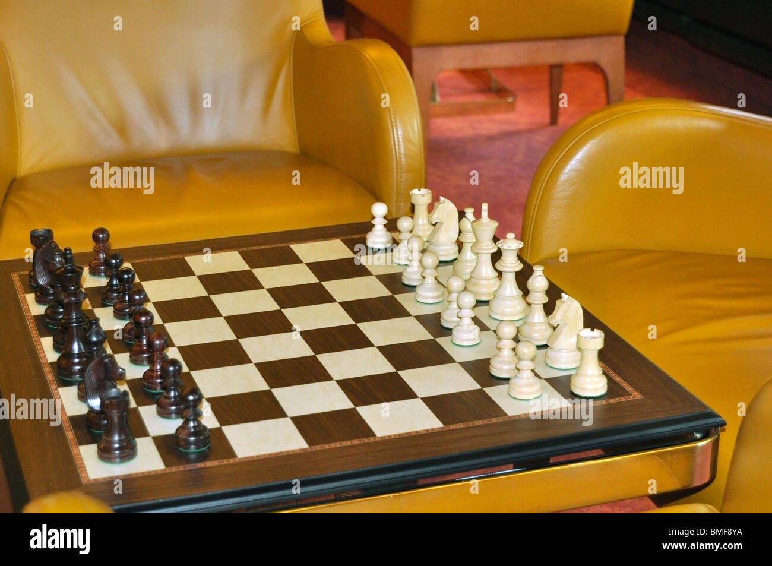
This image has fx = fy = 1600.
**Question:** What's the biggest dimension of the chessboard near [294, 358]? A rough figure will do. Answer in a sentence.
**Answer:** The longest measurement of the chessboard near [294, 358] is around 0.5 meters.

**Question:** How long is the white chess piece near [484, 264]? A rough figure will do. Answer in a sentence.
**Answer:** Tip to tip, the white chess piece near [484, 264] measures about 0.1 meters.

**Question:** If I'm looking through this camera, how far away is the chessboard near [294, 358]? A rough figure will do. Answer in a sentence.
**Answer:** In camera coordinates, the chessboard near [294, 358] has a depth of 1.4 meters.

